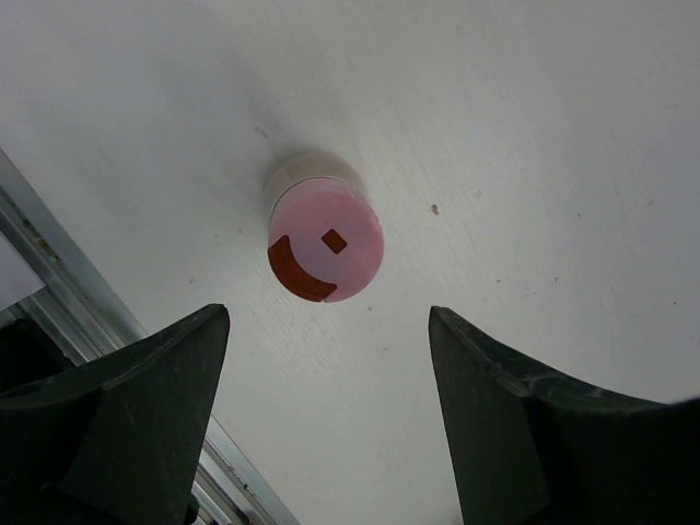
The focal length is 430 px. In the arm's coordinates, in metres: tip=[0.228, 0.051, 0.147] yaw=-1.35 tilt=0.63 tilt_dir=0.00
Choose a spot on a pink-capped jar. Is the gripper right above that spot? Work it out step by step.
Pink-capped jar: at (326, 242)
Where the gripper would land: (318, 290)
Offset right in the image ≈ 0.002 m
Offset up in the image ≈ 0.020 m
Image right, in the arm's axes = (cos(yaw), sin(yaw)) = (cos(-1.35), sin(-1.35)) = (0.219, -0.976)
Image up, in the arm's axes = (-sin(yaw), cos(yaw)) = (0.976, 0.219)
Move = offset right × image right + offset up × image up = 0.002 × (0.219, -0.976) + 0.020 × (0.976, 0.219) = (0.020, 0.002) m
New position = tip + move = (0.228, 0.051) + (0.020, 0.002) = (0.248, 0.053) m
Distance to move = √(0.020² + 0.002²) = 0.02010 m
Lined up (within 0.02 m)? 0.02010 ≥ 0.02, so no
